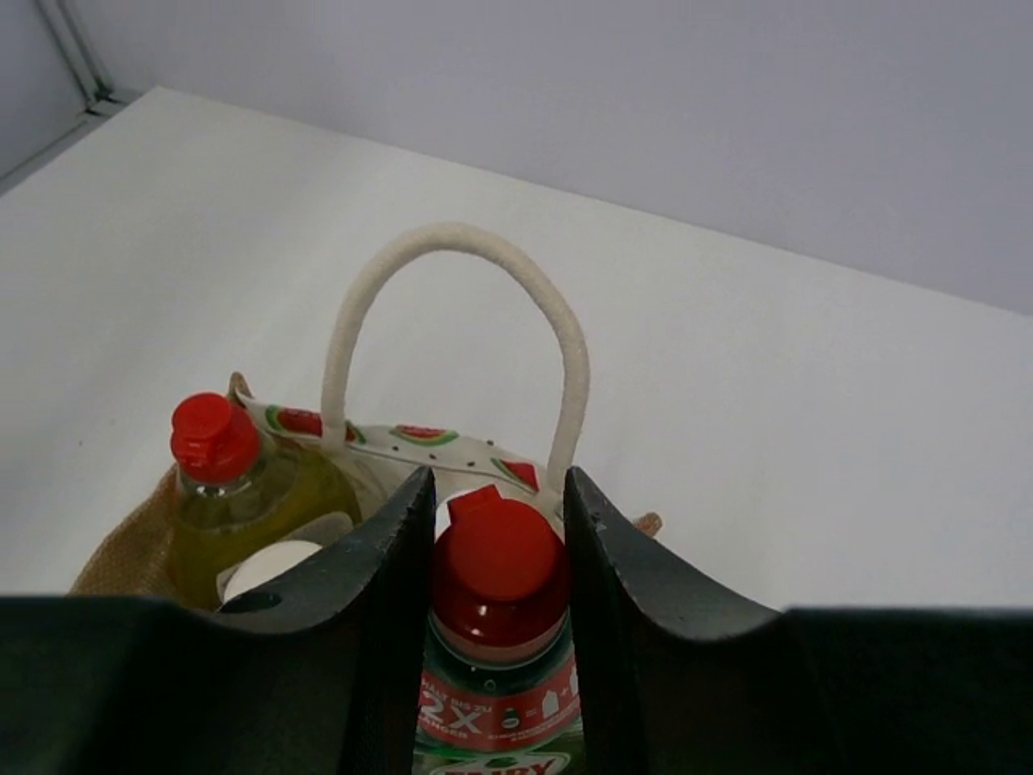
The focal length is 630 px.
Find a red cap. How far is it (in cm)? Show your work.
Pixel: (217, 443)
Endpoints: (187, 398), (236, 476)
Span in pixels = √((236 - 187)² + (476 - 398)²) = 92 px
True span ≈ 3.4 cm
Distance = focal length · true span / span in pixels = 630 · 3.4 / 92 = 23.3 cm
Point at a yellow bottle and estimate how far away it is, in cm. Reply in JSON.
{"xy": [249, 488], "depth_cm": 24.8}
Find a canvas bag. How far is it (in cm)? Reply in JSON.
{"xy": [378, 456], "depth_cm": 30.5}
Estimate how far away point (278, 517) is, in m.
0.264
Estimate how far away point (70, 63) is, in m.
0.727
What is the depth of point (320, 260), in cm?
57.1
